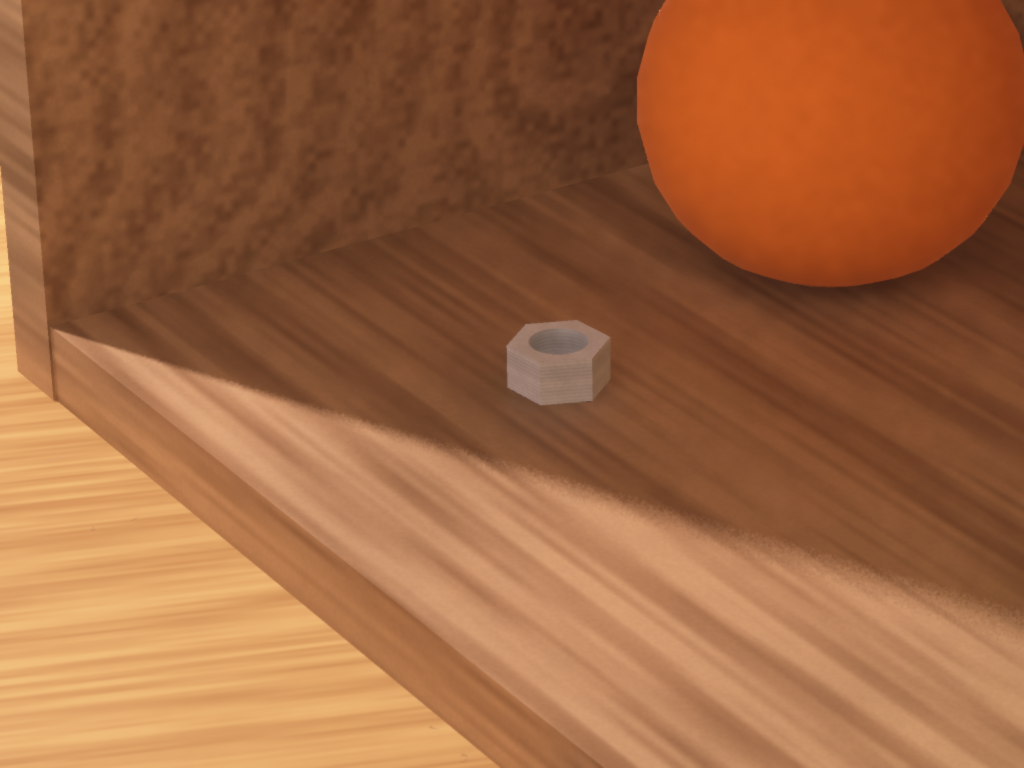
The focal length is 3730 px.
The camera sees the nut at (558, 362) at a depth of 650 mm.
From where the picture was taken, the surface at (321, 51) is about 697 mm away.
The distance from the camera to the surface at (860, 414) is 649 mm.
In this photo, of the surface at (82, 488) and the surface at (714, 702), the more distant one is the surface at (82, 488).
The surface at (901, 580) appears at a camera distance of 596 mm.
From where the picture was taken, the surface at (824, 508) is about 618 mm away.
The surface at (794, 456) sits 635 mm from the camera.
